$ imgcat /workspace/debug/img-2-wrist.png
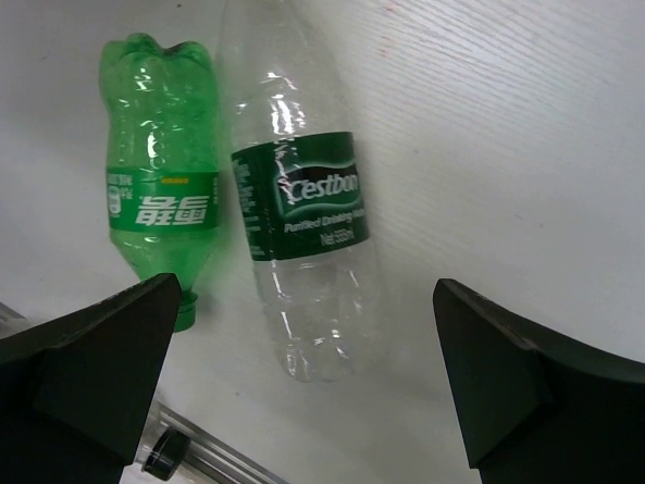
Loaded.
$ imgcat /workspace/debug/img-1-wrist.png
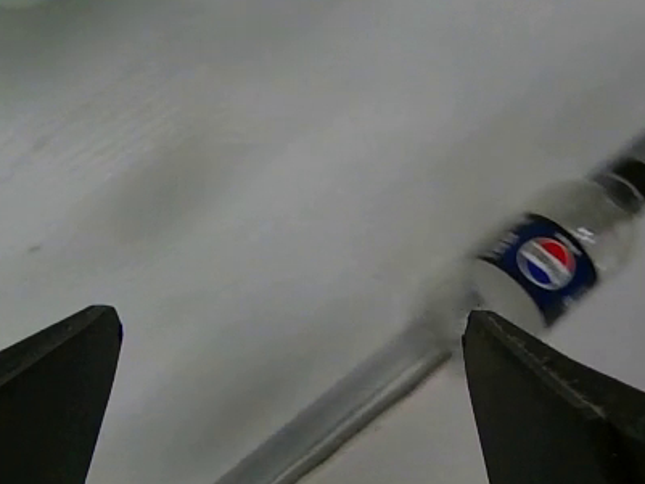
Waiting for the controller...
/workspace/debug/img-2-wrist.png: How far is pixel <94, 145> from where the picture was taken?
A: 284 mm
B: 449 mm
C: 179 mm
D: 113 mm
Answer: A
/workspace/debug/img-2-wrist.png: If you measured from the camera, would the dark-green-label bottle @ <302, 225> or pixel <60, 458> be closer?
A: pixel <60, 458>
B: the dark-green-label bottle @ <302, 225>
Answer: A
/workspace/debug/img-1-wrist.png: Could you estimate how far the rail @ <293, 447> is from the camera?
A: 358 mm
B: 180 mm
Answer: A
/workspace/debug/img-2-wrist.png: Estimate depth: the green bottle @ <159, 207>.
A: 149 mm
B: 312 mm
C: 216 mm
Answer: C
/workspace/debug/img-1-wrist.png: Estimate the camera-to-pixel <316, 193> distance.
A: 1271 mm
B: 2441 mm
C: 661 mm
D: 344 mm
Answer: D
